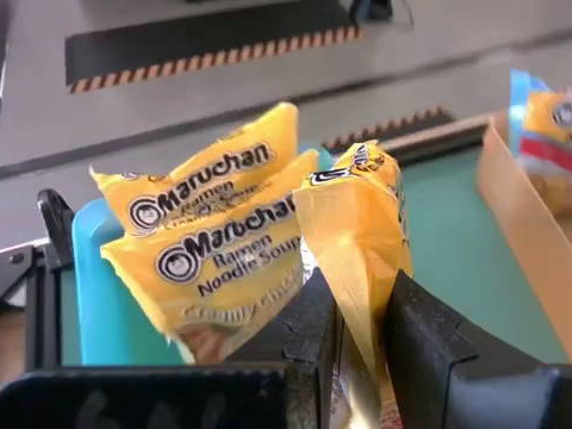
| true distance pixel column 302, row 86 to pixel column 19, row 117 | 1.27 m |
| depth reading for pixel column 502, row 247 | 0.32 m |
| pixel column 347, row 92 range from camera | 1.83 m |
| pixel column 302, row 86 depth from viewpoint | 1.87 m |
| pixel column 431, row 24 to pixel column 370, row 125 dist | 0.97 m |
| point-to-point distance pixel column 347, row 92–pixel column 19, row 347 | 1.76 m |
| far object pixel column 19, row 117 vs pixel column 431, row 24 | pixel column 431, row 24 |
